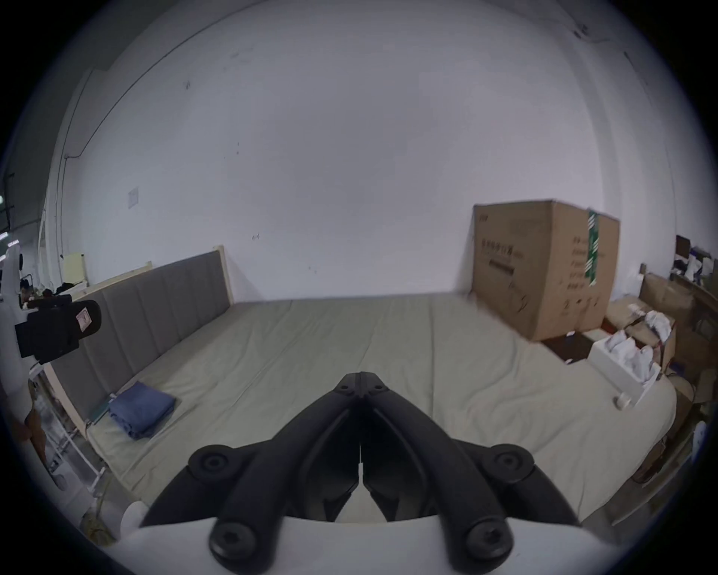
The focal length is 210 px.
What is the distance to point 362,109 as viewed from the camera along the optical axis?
0.89 meters

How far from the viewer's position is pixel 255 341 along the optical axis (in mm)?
746

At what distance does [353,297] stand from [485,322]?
690mm

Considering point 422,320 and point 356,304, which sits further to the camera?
point 356,304

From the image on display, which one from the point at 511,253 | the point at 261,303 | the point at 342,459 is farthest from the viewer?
the point at 261,303

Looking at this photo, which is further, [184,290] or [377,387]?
[184,290]

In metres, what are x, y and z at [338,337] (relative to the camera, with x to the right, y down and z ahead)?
(-0.073, 0.183, 0.767)

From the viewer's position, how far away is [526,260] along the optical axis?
62.0cm

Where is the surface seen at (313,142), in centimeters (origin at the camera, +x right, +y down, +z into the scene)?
(-24.6, -78.6, 95.8)

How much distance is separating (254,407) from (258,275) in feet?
3.02

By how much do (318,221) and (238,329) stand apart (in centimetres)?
68.0

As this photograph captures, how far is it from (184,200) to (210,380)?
1294 mm

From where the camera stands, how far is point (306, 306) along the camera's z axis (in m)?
1.09

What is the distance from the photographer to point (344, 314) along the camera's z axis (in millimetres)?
961

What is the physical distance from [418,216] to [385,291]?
44.9cm

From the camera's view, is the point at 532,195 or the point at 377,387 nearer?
the point at 377,387

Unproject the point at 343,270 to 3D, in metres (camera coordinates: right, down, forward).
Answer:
(-0.084, -0.096, 1.164)

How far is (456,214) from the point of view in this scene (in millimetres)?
1036

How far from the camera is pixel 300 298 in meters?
1.20

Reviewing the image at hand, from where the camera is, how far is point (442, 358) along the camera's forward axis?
1.939 ft

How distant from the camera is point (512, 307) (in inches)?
28.55

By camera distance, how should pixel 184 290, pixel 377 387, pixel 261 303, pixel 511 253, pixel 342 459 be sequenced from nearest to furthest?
pixel 342 459, pixel 377 387, pixel 511 253, pixel 184 290, pixel 261 303

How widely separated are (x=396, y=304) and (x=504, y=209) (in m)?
0.68
